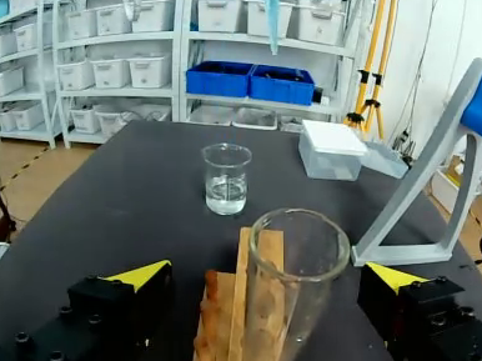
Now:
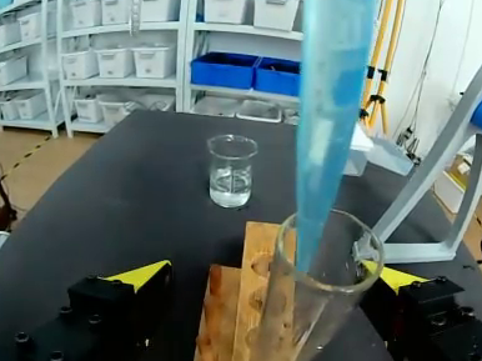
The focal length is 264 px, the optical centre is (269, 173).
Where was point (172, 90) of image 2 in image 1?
[168, 100]
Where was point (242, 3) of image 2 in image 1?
[236, 11]
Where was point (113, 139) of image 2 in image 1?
[110, 149]
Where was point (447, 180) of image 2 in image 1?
[444, 181]
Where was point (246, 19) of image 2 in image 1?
[240, 27]
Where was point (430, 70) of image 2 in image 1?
[424, 73]
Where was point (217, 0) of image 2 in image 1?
[211, 9]
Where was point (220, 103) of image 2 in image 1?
[216, 111]
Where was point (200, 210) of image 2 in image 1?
[197, 218]
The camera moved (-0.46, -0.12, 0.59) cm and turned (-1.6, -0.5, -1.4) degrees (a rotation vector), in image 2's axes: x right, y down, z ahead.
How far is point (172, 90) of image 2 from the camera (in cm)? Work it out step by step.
Match in image 1: (168, 100)
Lens distortion: too large to triangulate
Depth ~ 200.6 cm
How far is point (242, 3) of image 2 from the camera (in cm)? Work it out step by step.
Match in image 1: (236, 11)
Lens distortion: too large to triangulate
Depth ~ 135.3 cm
